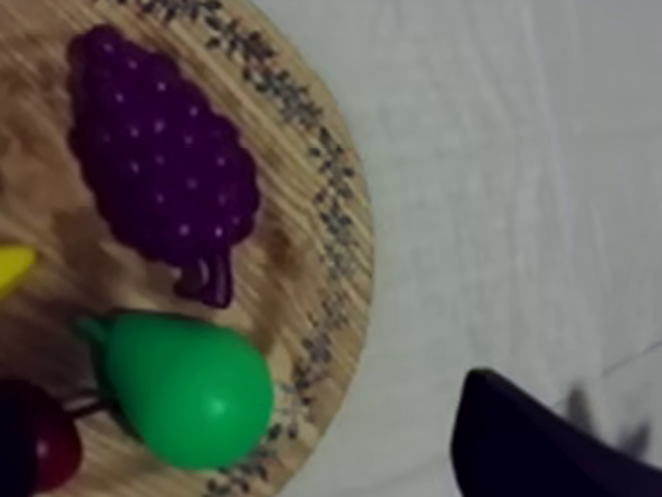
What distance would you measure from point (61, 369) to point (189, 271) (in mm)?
80

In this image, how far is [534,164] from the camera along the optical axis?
45.2 cm

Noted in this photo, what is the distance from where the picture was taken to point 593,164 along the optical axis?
481 mm

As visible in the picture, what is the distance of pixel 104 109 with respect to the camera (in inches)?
11.20

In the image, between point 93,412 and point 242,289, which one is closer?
point 93,412

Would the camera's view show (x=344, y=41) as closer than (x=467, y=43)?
Yes

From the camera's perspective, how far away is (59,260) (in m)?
0.31

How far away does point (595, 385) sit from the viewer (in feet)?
1.58

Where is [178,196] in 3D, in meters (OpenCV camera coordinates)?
(-0.065, -0.022, 0.288)

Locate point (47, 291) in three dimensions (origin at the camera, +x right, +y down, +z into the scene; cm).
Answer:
(-13.5, 2.1, 31.0)

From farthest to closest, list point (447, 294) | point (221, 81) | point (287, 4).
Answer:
point (447, 294)
point (287, 4)
point (221, 81)

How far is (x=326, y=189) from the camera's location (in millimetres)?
366

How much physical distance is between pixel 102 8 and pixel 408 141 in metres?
0.19

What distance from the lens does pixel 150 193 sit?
0.28 m

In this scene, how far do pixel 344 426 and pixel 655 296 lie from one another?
29.9 centimetres

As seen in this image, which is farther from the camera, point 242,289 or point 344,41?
point 344,41

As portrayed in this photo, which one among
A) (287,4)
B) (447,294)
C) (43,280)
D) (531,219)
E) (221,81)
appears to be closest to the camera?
(43,280)

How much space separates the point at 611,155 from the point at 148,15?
0.35m

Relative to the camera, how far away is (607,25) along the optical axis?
1.629ft

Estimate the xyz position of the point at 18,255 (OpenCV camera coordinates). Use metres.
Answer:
(-0.139, 0.003, 0.285)

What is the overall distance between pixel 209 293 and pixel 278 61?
128mm

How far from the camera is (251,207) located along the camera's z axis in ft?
1.03

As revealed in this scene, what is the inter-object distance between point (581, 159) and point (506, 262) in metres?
0.11
